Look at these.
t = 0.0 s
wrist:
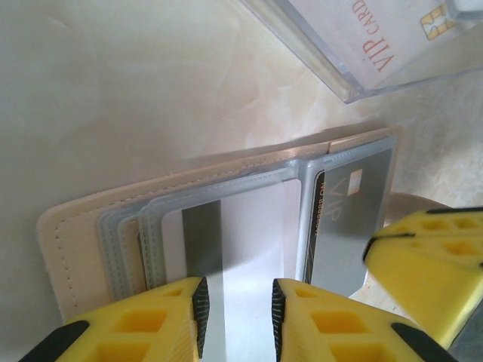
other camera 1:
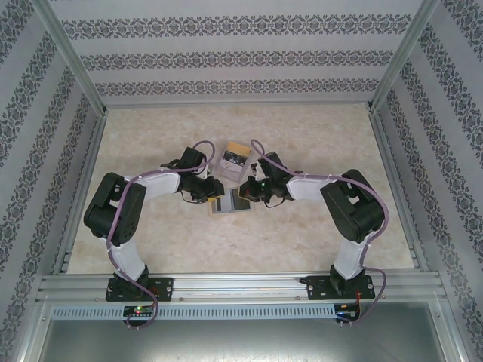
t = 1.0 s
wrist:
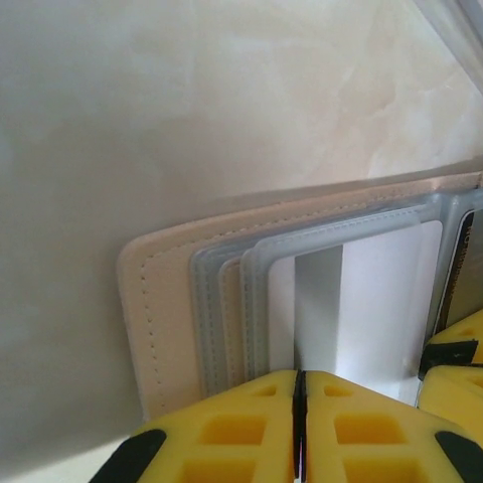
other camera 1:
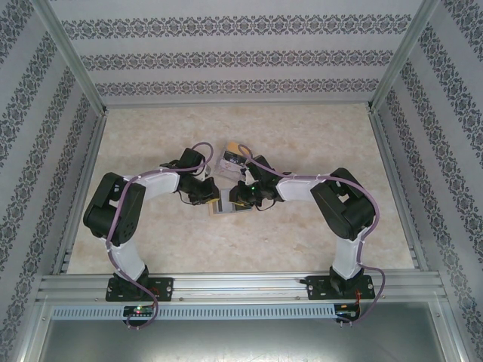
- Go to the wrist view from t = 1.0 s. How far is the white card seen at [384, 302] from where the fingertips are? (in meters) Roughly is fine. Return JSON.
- {"value_m": 0.03}
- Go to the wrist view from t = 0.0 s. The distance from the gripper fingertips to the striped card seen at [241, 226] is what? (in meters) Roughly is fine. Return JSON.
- {"value_m": 0.02}
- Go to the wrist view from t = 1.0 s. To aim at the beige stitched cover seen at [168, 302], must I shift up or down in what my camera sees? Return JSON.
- {"value": "up"}
